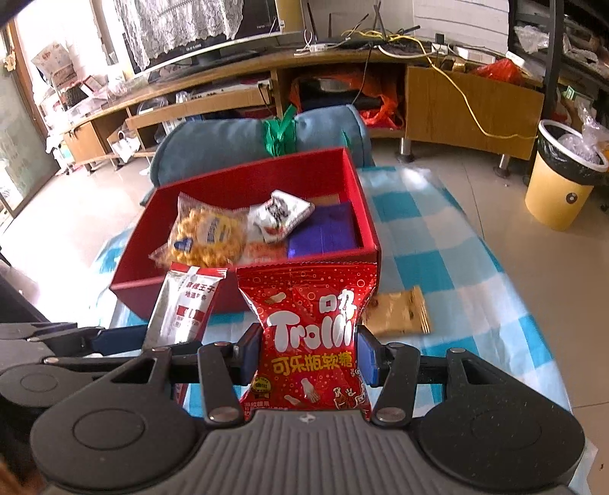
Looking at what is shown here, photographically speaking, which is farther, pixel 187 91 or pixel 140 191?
pixel 140 191

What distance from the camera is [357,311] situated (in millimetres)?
137

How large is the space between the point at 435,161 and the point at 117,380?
42.63 inches

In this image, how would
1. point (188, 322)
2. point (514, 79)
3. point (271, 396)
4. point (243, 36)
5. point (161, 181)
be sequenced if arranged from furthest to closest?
point (243, 36) > point (514, 79) > point (161, 181) > point (188, 322) > point (271, 396)

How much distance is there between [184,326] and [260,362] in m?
0.088

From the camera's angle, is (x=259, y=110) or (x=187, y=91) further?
(x=259, y=110)

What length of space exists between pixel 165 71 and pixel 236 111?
22.56 inches

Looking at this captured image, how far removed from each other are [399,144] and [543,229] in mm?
574

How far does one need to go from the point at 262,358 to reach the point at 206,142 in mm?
398

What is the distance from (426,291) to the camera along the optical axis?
27.8cm

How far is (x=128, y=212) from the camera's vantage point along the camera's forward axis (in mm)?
1008

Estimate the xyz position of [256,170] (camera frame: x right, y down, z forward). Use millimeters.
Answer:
(-69, -128, 368)

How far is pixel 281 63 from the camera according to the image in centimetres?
71.2

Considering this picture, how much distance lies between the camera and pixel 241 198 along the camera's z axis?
39.5 centimetres

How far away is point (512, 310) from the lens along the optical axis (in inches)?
9.18

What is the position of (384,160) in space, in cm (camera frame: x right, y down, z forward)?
(27.6, -37.1, 94.0)

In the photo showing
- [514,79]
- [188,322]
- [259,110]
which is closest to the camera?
[188,322]

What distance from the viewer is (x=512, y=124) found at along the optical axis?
1.954 ft

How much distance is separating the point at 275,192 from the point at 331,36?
35.23 inches

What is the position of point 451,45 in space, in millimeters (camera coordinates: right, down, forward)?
(492, -745, 651)

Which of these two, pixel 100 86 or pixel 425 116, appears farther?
pixel 100 86

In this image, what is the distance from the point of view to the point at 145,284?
25.4 cm

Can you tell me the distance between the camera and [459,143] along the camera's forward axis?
28.55 inches
